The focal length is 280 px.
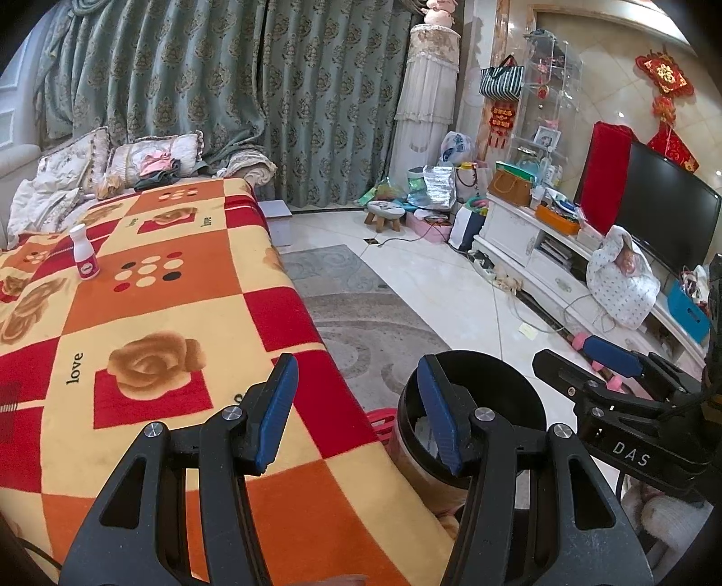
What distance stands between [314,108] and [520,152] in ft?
3.837

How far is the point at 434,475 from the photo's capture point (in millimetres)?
196

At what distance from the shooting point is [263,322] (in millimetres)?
287

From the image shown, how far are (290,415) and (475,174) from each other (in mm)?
1563

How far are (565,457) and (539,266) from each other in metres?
1.302

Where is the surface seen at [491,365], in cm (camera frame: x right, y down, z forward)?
(16.9, 8.9, 31.4)

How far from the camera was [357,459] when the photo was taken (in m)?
0.181

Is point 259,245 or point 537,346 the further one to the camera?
point 537,346

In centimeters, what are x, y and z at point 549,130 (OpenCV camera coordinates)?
(91.7, -78.5, 92.0)

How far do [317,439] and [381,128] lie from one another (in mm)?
1867

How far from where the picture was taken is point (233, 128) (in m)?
1.158

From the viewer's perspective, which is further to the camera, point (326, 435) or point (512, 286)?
point (512, 286)

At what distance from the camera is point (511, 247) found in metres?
1.203

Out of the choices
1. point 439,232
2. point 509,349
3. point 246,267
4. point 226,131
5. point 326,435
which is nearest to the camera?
point 326,435

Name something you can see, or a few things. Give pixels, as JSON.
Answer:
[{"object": "pink label", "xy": [85, 259]}]

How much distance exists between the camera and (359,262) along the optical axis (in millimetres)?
1260

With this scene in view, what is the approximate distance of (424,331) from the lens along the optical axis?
924mm

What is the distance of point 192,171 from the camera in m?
0.990
